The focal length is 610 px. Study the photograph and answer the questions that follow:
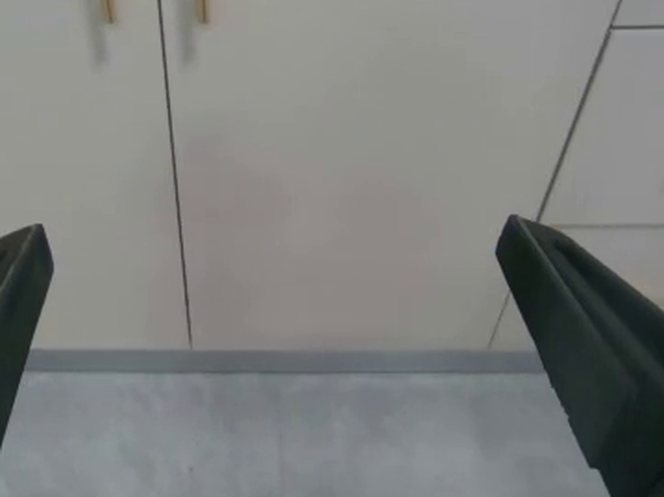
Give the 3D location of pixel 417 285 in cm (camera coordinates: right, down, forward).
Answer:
(9.8, 4.4, 74.2)

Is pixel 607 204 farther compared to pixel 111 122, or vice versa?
pixel 607 204

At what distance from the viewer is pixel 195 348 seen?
0.767 m

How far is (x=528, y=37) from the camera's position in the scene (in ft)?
1.850

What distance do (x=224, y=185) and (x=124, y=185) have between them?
0.339 ft

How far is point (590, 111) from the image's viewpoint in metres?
0.619

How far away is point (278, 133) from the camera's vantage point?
23.21 inches

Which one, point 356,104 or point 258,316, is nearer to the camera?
point 356,104

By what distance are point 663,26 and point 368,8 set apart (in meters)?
0.255

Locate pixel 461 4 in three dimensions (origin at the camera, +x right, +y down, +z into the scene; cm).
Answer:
(10.6, -20.5, 53.7)

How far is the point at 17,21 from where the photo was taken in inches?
19.20

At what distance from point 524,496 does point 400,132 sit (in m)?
0.483

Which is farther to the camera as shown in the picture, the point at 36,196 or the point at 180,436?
the point at 180,436

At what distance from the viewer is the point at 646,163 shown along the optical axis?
0.665 meters

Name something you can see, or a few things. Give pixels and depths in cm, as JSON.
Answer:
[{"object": "double cabinet doors", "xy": [171, 113], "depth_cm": 56.2}]

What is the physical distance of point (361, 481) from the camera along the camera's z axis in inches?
30.16

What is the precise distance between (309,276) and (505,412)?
0.358 meters

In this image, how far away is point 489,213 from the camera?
0.684m
